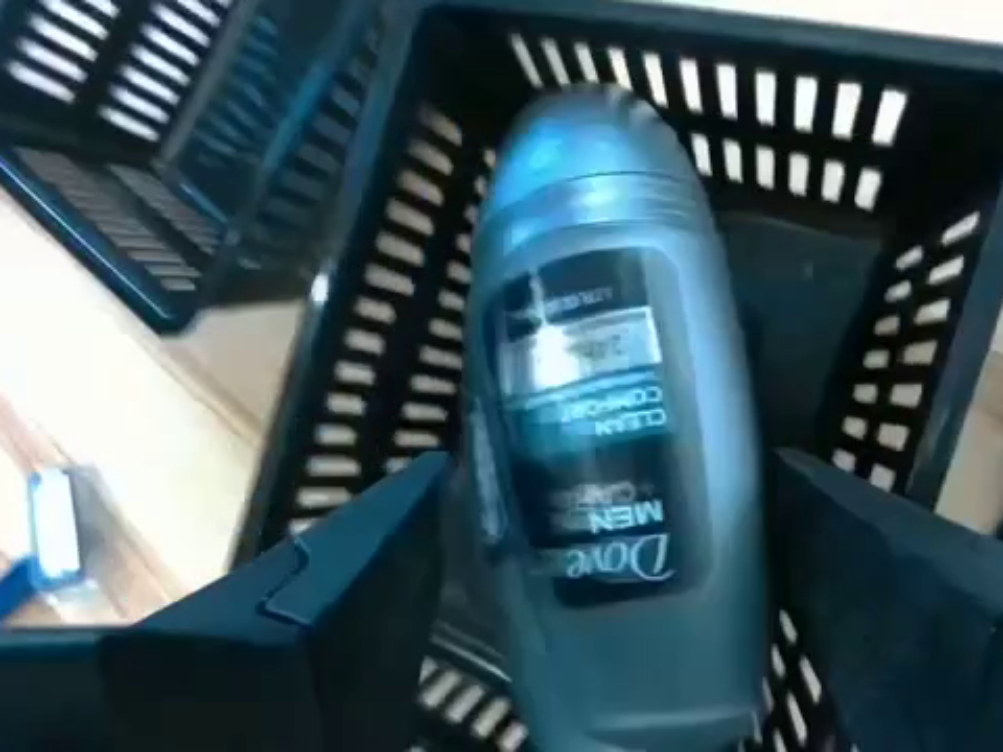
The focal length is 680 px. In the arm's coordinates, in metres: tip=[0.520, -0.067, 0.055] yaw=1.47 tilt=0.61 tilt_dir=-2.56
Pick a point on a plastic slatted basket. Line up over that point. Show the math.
Plastic slatted basket: at (124, 103)
Going straight down, the gripper lands at: (701, 478)
Offset right in the picture ~ -0.164 m
Offset up in the picture ~ 0.110 m
Picture right, in the arm's axes = (cos(yaw), sin(yaw)) = (cos(1.47), sin(1.47)) = (0.101, 0.995)
Picture up, in the arm's axes = (-sin(yaw), cos(yaw)) = (-0.995, 0.101)
Move = offset right * picture right + offset up * picture up = -0.164 * (0.101, 0.995) + 0.110 * (-0.995, 0.101) = (-0.126, -0.152) m
Target = tip + move = (0.520, -0.067) + (-0.126, -0.152) = (0.394, -0.219) m
Distance to move = sqrt((-0.126)**2 + (-0.152)**2) = 0.197 m
Lined up before moving (within 0.02 m)? 0.197 >= 0.02, so no
